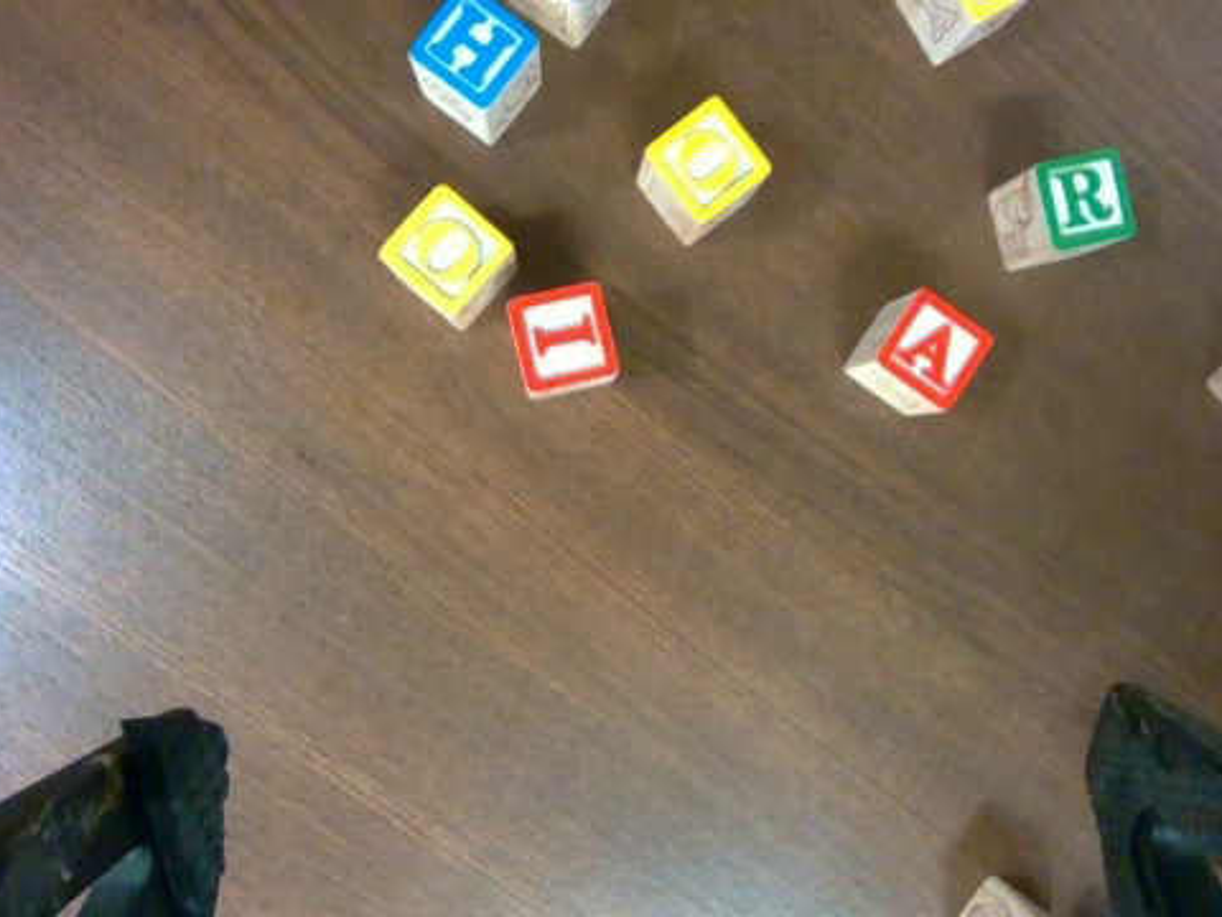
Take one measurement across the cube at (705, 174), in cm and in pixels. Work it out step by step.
Physical size ~ 3.1 cm
Endpoints: (671, 131), (732, 209)
Size in the image = sqrt((732 - 671)**2 + (209 - 131)**2) = 99 px
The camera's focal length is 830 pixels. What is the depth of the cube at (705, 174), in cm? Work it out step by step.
Depth = focal length * physical size / size in the image = 830 * 3.1 / 99 = 26.0 cm
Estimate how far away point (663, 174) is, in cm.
26.1
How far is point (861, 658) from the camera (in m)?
0.297
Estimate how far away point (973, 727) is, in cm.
30.0
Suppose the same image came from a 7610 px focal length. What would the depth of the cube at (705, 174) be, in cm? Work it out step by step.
Depth = focal length * physical size / size in the image = 7610 * 3.1 / 99 = 238.3 cm
